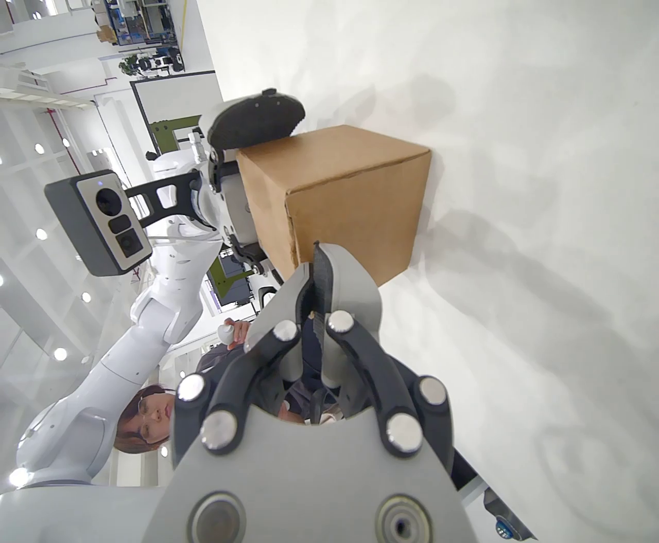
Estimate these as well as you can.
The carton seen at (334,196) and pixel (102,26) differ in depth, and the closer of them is the carton seen at (334,196).
